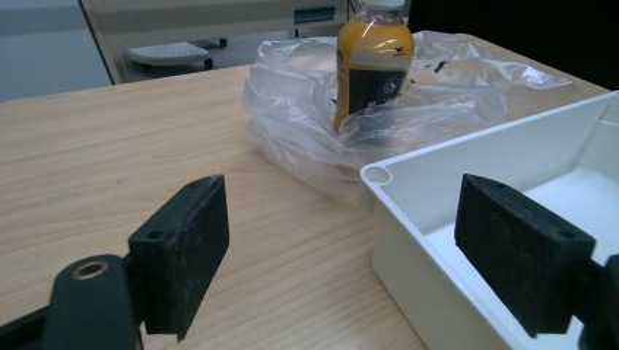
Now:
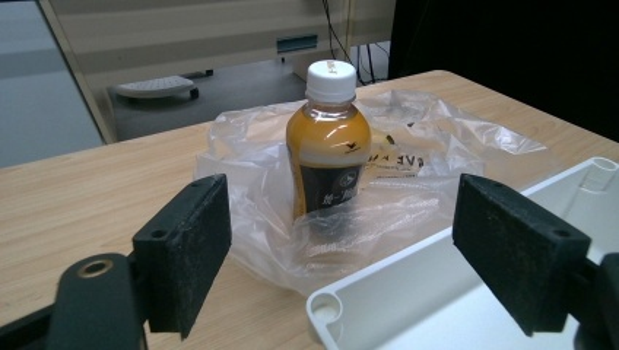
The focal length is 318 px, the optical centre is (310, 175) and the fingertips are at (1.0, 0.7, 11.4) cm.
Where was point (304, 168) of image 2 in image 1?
[353, 71]
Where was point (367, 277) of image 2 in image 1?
[412, 158]
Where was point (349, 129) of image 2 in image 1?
[398, 34]
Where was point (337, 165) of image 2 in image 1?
[385, 68]
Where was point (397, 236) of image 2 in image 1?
[439, 130]
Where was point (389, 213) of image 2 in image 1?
[430, 111]
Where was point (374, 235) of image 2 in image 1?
[418, 126]
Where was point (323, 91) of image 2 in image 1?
out of view
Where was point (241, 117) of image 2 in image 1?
[282, 47]
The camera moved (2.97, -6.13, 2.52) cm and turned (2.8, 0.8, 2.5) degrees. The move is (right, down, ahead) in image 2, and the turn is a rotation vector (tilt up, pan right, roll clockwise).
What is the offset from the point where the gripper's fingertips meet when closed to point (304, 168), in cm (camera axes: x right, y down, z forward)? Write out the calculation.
Same point in image 1: (353, 71)
Lens distortion: small
With the camera's turn undone = (353, 71) rotated by (-2.8, -0.8, -2.5) degrees = (344, 86)
Disparity in y = 86 - 168 = -82 px
Pixels from centre = 86 - 175 = -89 px
Depth = (focal length * move down - pixels from centre * move ahead) / disparity = (318 * (-6.13) - (-89) * 2.52) / (-82) = (-1949.34 - (-224.28)) / (-82) = -1725.06 / (-82) = 21.0 cm
Right of the camera = (x - centre x) * depth / focal length = (304 - 310) * 21.0 / 318 = -0.4 cm
Down from the camera = (y - centre y) * depth / focal length = (168 - 175) * 21.0 / 318 = -0.5 cm
From the fingertips = (right, down, depth) - fingertips = (-0.4, -0.5, 21.0) - (1.0, 0.7, 11.4) = (-1.4, -1.2, 9.6) cm
Is that point where the fingertips would close? no
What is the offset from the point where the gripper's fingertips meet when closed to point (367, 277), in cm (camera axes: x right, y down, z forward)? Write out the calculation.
Same point in image 1: (412, 158)
Lens distortion: small
With the camera's turn undone = (412, 158) rotated by (-2.8, -0.8, -2.5) degrees = (406, 169)
Disparity in y = 169 - 277 = -108 px
Pixels from centre = 169 - 175 = -6 px
Depth = (focal length * move down - pixels from centre * move ahead) / disparity = (318 * (-6.13) - (-6) * 2.52) / (-108) = (-1949.34 - (-15.12)) / (-108) = -1934.22 / (-108) = 17.9 cm
Right of the camera = (x - centre x) * depth / focal length = (367 - 310) * 17.9 / 318 = 3.2 cm
Down from the camera = (y - centre y) * depth / focal length = (277 - 175) * 17.9 / 318 = 5.7 cm
From the fingertips = (right, down, depth) - fingertips = (3.2, 5.7, 17.9) - (1.0, 0.7, 11.4) = (2.2, 5.0, 6.5) cm
Is that point where the fingertips would close? no
